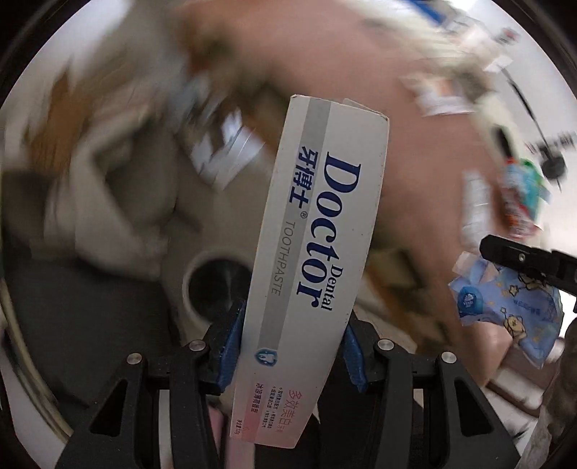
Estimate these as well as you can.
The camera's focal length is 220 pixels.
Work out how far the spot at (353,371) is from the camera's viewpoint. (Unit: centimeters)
That's 7.4 centimeters.
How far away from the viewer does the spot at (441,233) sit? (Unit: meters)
0.223 meters or so.
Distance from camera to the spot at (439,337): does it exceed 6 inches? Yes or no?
Yes
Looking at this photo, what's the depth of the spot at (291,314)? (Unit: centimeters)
Estimated at 9.1 centimeters.
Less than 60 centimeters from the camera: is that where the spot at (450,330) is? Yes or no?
Yes
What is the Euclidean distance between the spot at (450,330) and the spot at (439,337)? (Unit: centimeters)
About 4.8 centimeters apart.
